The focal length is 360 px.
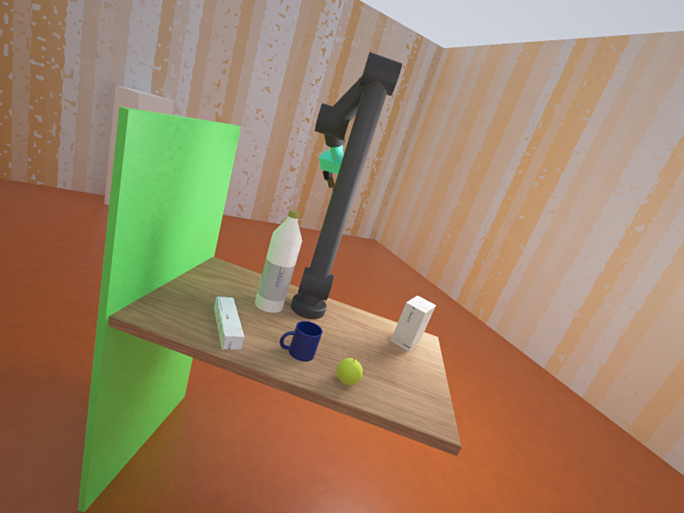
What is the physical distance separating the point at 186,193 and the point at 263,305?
1.269 ft

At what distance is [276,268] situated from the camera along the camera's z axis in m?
1.038

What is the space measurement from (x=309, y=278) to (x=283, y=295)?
0.093m

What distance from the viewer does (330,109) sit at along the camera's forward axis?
1.082 m

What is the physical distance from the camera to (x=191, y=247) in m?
1.142

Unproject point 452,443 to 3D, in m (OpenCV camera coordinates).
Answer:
(0.250, 0.421, 0.810)

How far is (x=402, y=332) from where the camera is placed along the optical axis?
1125mm

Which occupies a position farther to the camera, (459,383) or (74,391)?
(459,383)

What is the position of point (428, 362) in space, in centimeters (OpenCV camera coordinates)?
(26.7, 32.5, 110.4)

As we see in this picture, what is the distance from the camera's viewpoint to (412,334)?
1108 mm

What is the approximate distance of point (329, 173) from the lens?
1.291m

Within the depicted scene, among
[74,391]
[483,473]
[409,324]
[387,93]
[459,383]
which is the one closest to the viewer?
[387,93]

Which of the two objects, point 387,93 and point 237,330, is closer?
point 237,330

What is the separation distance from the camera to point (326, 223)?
1074 mm

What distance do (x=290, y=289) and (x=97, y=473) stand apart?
0.774 metres

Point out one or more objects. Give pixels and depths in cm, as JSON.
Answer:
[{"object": "bottle", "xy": [280, 265], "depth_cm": 103.6}, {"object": "mug", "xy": [303, 342], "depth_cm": 89.8}, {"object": "box", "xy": [228, 323], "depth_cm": 90.2}]

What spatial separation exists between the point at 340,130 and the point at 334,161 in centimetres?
13.8

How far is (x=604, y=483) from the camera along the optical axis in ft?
6.082
